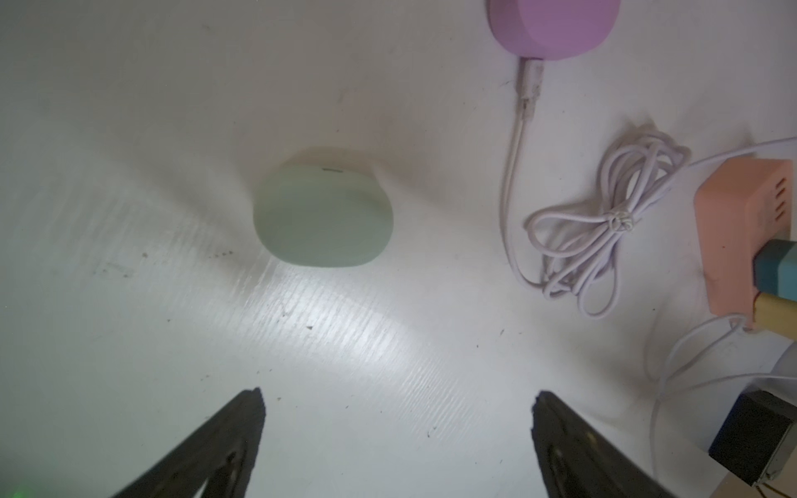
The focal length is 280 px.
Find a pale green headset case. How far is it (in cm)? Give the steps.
Position in the image: (322, 211)
Edge pixels: (254, 211), (393, 220)
Apparent size = sqrt((393 - 254)**2 + (220 - 211)**2) = 139 px
Actual size ~ 5.6 cm
Distance from the camera = focal length * actual size / apparent size = 280 * 5.6 / 139 = 11.3 cm
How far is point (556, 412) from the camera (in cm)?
8.2
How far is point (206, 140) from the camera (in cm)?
11.4
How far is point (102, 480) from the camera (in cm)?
13.9
